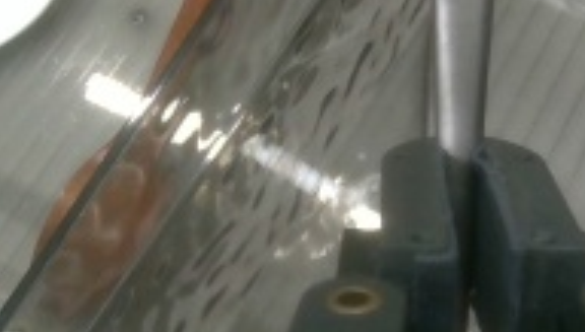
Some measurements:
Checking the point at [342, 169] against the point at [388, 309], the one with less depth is the point at [388, 309].
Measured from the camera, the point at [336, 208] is 237 millimeters away.
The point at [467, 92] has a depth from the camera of 82 millimeters.
